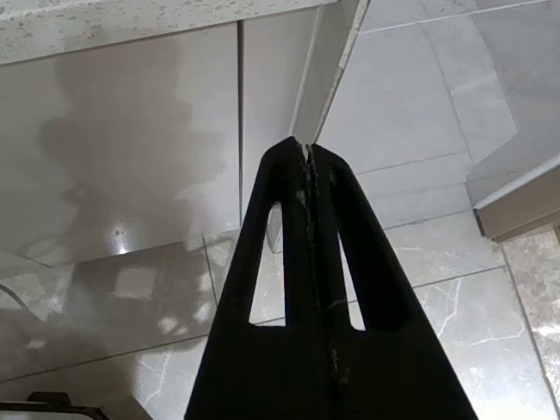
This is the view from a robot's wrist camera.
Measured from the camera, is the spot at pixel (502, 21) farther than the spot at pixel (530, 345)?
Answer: no
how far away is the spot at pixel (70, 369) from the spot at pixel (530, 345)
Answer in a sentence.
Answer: The distance is about 89.8 centimetres.
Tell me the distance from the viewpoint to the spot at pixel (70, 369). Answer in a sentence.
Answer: Its depth is about 107.8 centimetres.
